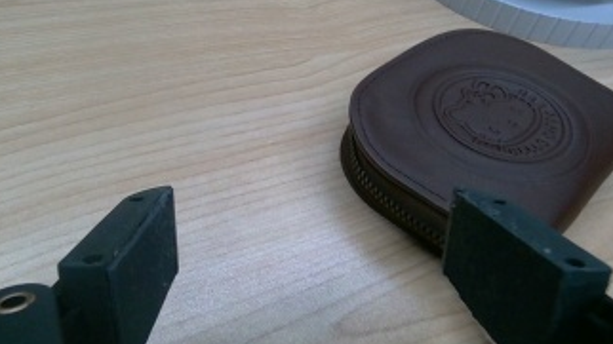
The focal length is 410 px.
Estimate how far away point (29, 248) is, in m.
0.135
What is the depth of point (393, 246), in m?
0.145
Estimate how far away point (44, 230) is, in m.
0.139
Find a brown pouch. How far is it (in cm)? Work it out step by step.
Pixel: (480, 118)
Edges: (373, 72), (580, 206)
Size in pixels = sqrt((580 - 373)^2 + (206 - 72)^2) = 247 px
True size ≈ 8.4 cm
Distance from the camera = focal length * true size / size in pixels = 410 * 8.4 / 247 = 13.9 cm
